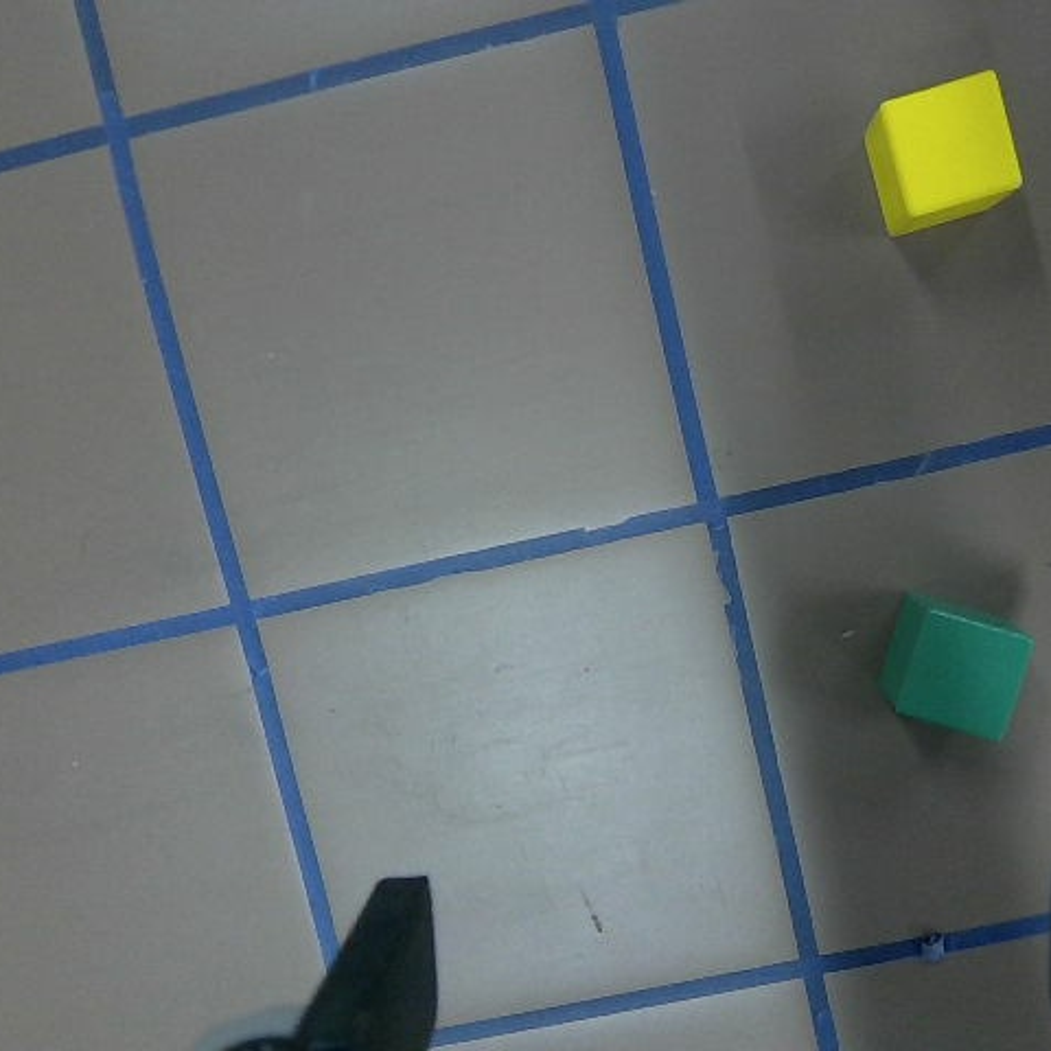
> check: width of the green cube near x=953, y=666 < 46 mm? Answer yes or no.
no
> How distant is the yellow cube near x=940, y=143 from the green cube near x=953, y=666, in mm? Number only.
226
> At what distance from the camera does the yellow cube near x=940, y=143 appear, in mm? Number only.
424
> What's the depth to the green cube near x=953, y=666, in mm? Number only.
452
